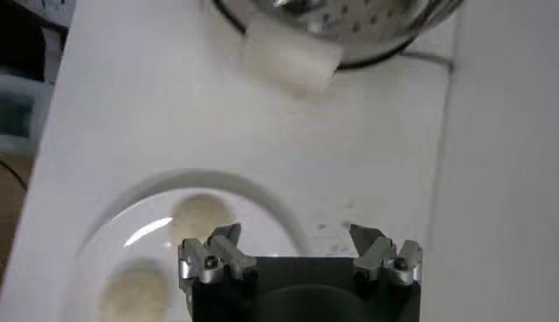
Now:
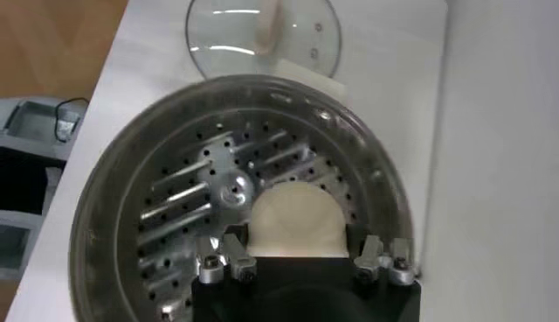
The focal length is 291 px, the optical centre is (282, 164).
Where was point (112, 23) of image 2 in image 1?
out of view
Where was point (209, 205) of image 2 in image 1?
out of view
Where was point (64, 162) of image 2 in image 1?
[65, 29]
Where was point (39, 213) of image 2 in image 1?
[41, 79]
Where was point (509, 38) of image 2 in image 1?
out of view
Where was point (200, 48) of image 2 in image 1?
out of view
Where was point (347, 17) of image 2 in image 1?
out of view
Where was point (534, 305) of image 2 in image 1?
out of view
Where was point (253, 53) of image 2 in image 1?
out of view
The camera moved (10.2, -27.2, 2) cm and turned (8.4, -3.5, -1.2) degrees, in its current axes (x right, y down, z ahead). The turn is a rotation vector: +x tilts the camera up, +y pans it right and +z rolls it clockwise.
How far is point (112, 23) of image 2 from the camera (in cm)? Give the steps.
Same point in image 1: out of view, so can't triangulate
Estimated depth ≈ 120.8 cm
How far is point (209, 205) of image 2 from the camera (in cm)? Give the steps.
Same point in image 1: out of view, so can't triangulate
Estimated depth ≈ 32.1 cm
